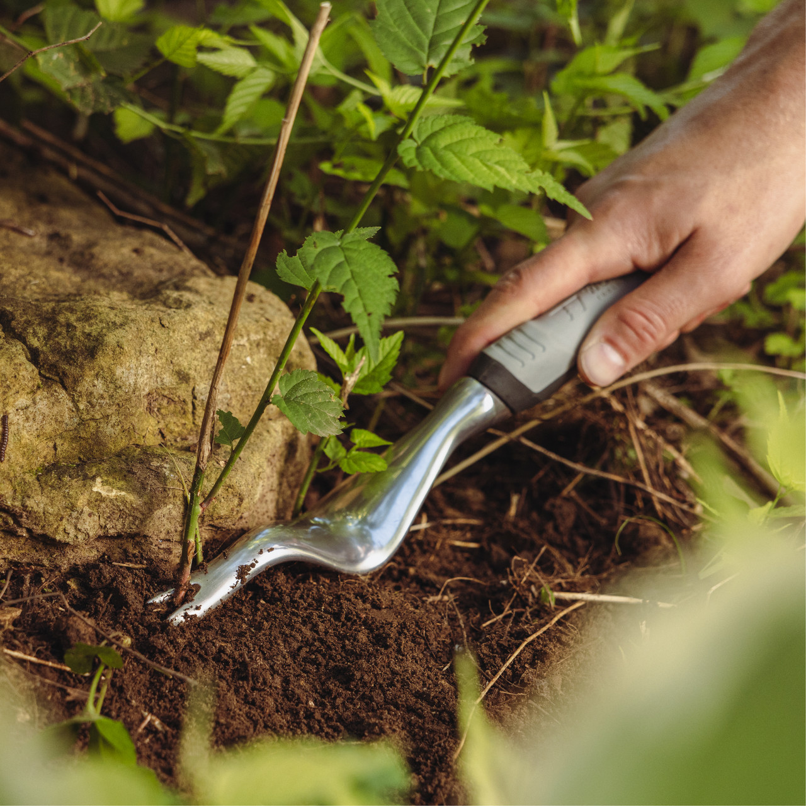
<question>Find which of the garden hand tool at pixel (411, 458) and the nettle leaf at pixel (476, 158) lies farther from the camera.</question>
<answer>The garden hand tool.</answer>
<question>What width must the gripper clear to close on the dried stick in soil at pixel (506, 667)? I need it in millimetres.</question>
<answer>Approximately 2 mm.</answer>
<question>Quick check: width of the gray rubber handle? I need it in millimetres.</question>
<answer>Approximately 34 mm.</answer>
